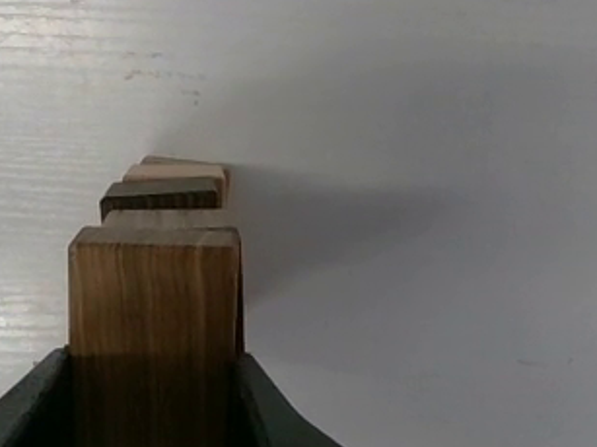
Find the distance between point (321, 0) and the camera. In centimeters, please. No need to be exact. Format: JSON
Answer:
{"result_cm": 26}
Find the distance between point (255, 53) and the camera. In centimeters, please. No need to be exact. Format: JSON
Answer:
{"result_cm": 26}
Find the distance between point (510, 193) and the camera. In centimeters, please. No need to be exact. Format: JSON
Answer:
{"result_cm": 28}
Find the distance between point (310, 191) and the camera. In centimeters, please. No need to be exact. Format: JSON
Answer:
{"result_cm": 27}
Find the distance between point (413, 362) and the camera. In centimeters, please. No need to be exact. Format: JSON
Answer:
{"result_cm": 29}
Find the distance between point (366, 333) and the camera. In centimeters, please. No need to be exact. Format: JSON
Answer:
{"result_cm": 28}
